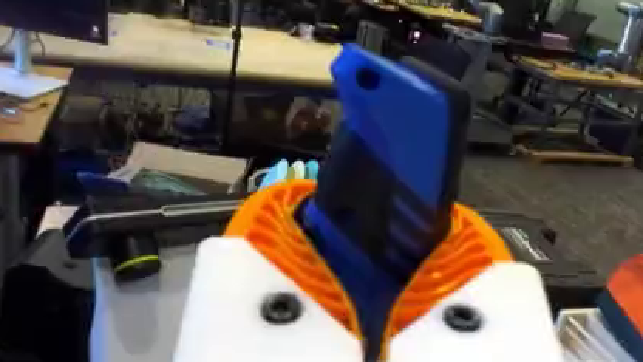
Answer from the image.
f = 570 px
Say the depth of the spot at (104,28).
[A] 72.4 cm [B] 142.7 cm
B
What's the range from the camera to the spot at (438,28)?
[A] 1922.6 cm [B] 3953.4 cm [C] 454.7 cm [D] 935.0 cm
C
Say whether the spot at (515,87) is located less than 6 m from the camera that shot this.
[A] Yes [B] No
A
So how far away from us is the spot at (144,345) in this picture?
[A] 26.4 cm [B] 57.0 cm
A
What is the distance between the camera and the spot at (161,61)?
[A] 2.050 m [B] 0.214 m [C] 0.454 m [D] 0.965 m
A
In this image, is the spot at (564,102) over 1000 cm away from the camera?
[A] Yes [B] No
B
